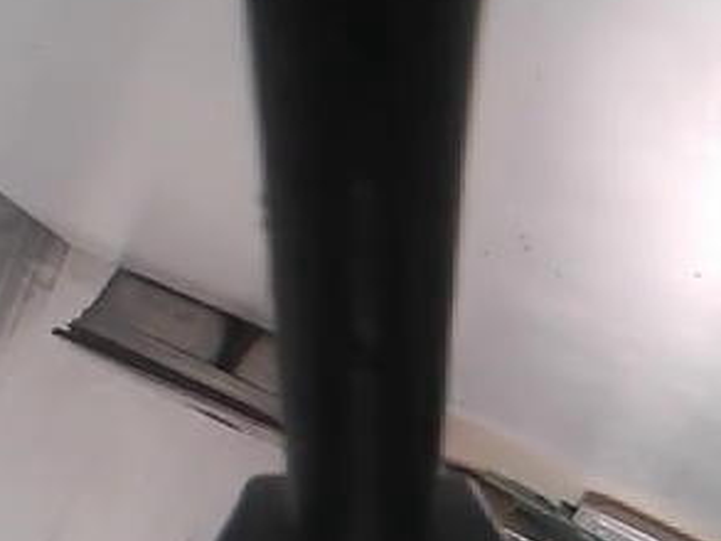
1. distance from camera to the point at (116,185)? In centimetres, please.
Looks like 57 cm.
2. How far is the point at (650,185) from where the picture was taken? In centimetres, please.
Somewhere near 27 cm.
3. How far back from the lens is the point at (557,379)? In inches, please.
Looks like 20 in.
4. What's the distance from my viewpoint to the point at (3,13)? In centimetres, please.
The depth is 38 cm.
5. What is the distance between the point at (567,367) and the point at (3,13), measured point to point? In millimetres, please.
That's roughly 255 mm.
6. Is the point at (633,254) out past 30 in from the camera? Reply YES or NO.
NO
